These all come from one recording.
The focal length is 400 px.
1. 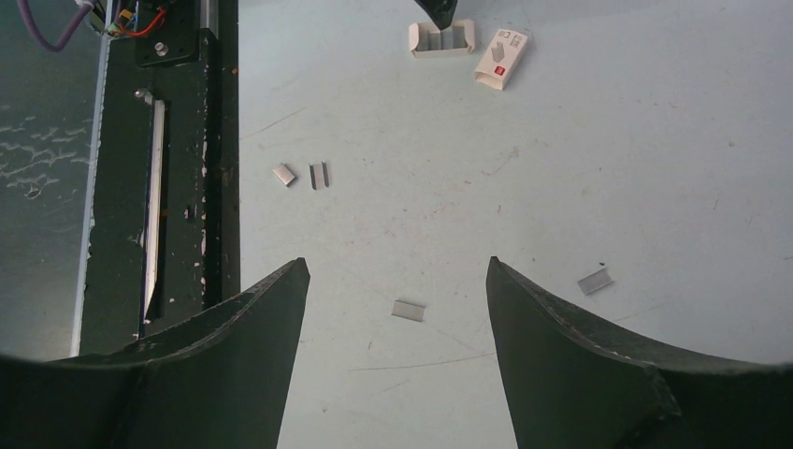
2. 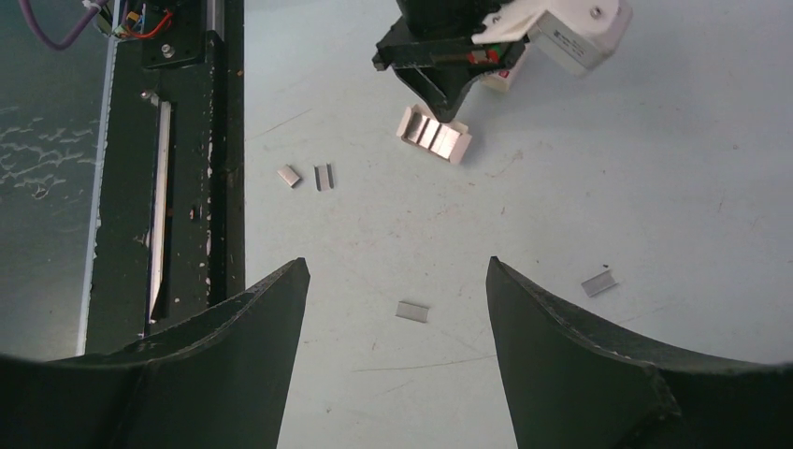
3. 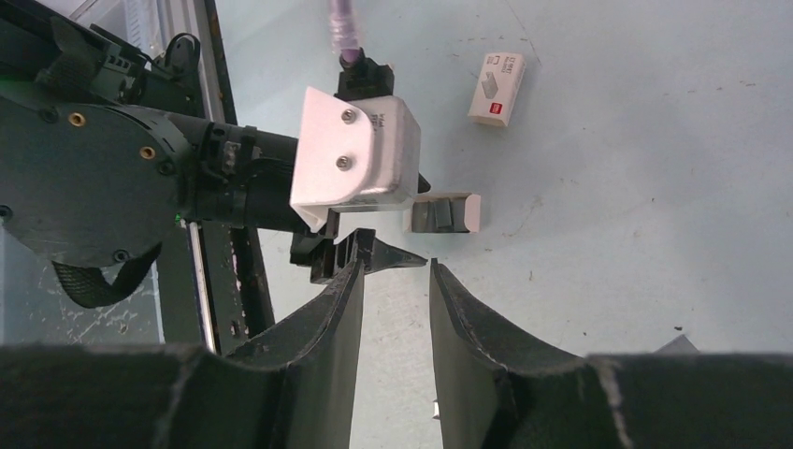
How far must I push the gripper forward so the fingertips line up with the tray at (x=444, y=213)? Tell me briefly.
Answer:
About 131 millimeters.
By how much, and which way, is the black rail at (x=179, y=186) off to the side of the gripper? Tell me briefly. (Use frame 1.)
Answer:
It's 219 millimeters left.
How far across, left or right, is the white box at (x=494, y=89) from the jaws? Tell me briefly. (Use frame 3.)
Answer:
Close to 77 millimeters right.
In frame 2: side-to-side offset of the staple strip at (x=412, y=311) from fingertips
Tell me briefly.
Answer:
Around 13 millimeters right.
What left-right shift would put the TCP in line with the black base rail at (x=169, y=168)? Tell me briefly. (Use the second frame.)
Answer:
About 236 millimeters left, I think.
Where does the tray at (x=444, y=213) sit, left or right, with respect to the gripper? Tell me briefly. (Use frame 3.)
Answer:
Should be right.
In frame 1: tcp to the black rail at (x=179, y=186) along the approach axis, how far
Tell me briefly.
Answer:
About 201 millimeters along the axis.
